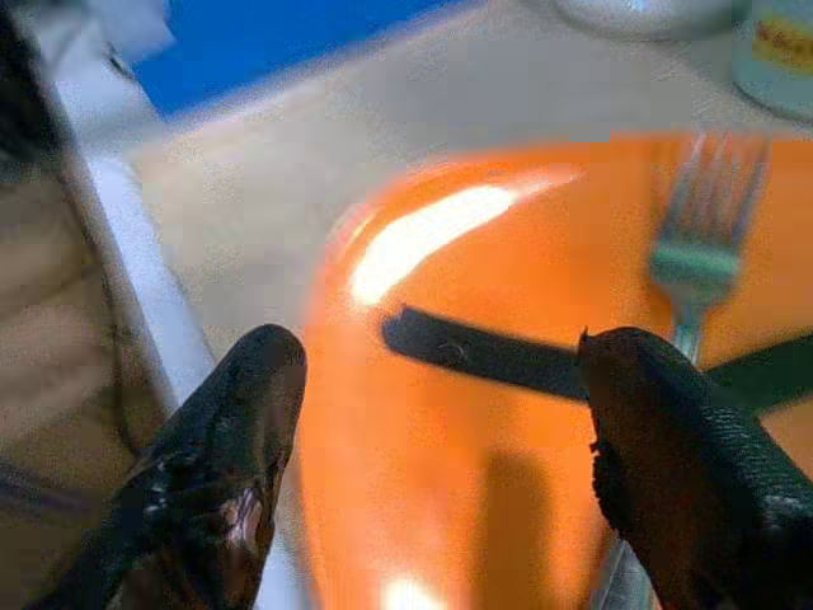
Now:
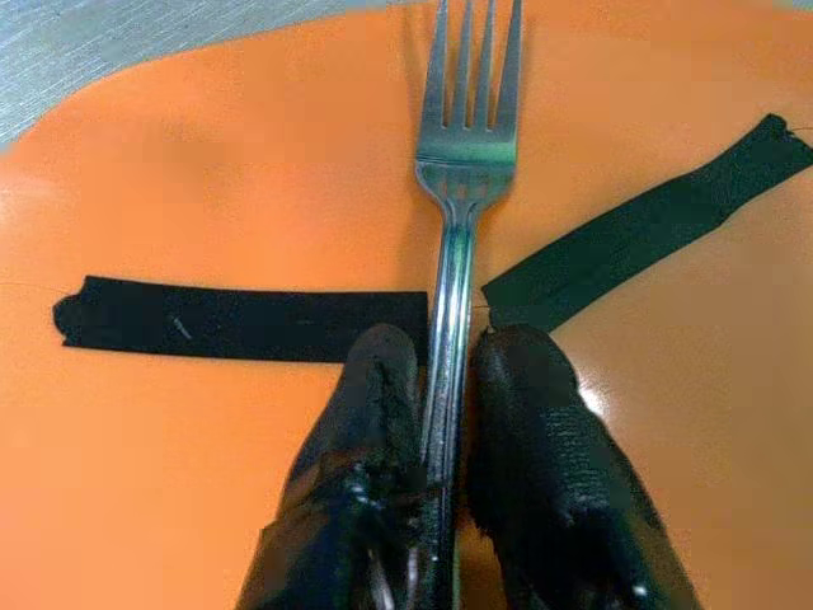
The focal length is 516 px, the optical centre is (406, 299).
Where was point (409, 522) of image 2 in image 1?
on the gripper
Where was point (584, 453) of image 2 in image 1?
on the gripper
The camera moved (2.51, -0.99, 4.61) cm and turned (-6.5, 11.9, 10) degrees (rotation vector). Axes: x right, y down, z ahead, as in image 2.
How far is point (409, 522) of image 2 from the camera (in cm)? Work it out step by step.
In image 1: it moves with the camera, so can't triangulate
Estimated depth ≈ 6.4 cm
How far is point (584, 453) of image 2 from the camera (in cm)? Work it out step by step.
In image 1: it moves with the camera, so can't triangulate
Estimated depth ≈ 6.2 cm
